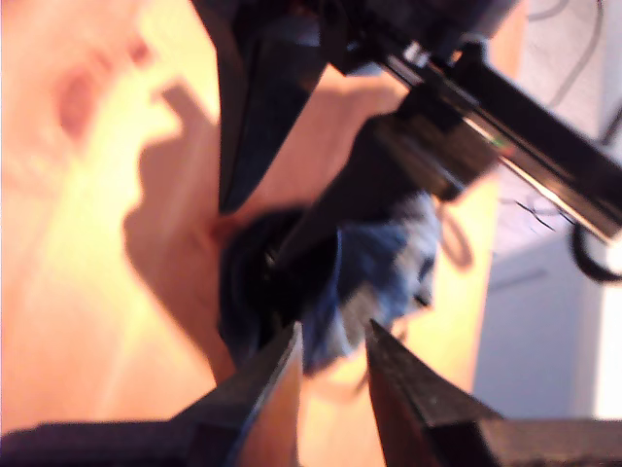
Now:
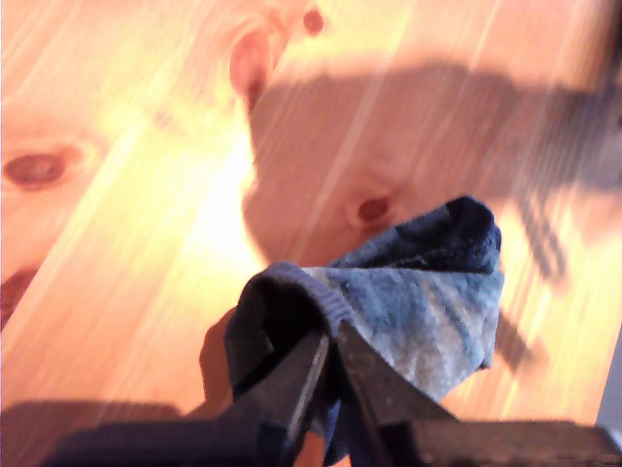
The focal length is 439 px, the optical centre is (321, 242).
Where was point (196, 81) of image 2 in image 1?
[24, 129]
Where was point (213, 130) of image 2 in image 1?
[46, 175]
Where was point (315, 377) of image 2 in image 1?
on the gripper
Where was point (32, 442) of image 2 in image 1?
out of view
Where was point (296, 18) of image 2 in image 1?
[122, 54]
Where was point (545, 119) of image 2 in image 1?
hidden
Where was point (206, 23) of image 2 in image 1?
[30, 72]
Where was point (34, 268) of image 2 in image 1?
out of view
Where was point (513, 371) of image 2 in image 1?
hidden
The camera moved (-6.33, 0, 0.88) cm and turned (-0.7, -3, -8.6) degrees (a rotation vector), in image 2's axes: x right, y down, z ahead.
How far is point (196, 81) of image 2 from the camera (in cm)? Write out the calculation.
Same point in image 1: (24, 129)
Lens distortion: small
Corrected for the turn = (24, 129) rotated by (0.7, 3, 8.6) degrees = (75, 87)
Shift in x = 75 − 196 = -121 px
Pixels from centre = 75 − 321 = -246 px
Depth = (focal length × move right − pixels from centre × move ahead) ÷ shift = (439 × (-6.33) − (-246) × 0.88) ÷ (-121) = (-2778.87 − (-216.48)) ÷ (-121) = -2562.39 ÷ (-121) = 21.2 cm
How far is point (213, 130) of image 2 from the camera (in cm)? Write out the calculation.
Same point in image 1: (46, 175)
Lens distortion: small
Corrected for the turn = (46, 175) rotated by (0.7, 3, 8.6) degrees = (89, 134)
Shift in x = 89 − 213 = -124 px
Pixels from centre = 89 − 321 = -232 px
Depth = (focal length × move right − pixels from centre × move ahead) ÷ shift = (439 × (-6.33) − (-232) × 0.88) ÷ (-124) = (-2778.87 − (-204.16)) ÷ (-124) = -2574.71 ÷ (-124) = 20.8 cm
